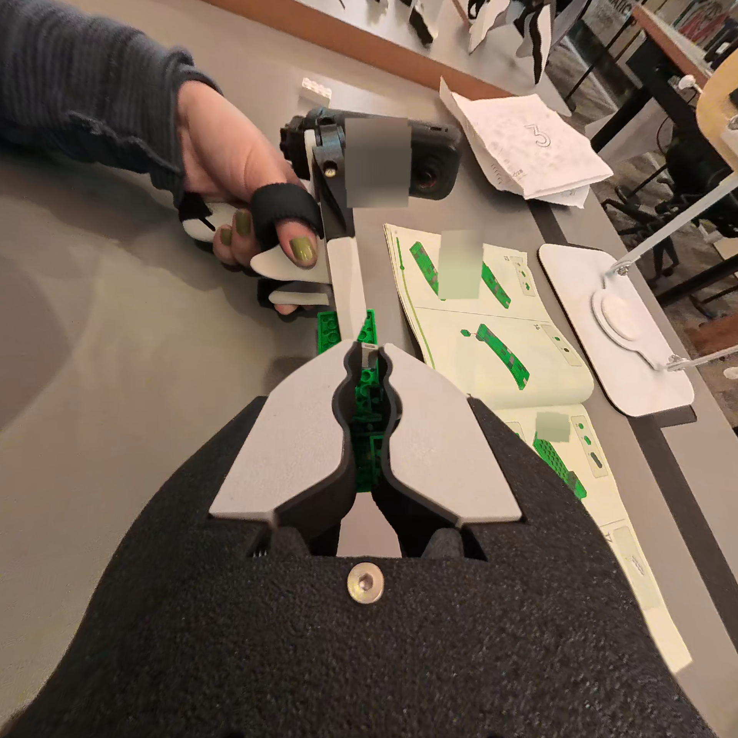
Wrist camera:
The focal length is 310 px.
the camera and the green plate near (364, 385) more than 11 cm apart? yes
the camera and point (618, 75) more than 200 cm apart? yes
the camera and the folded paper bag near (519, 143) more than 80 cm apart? no
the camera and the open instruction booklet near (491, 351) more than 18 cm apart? yes
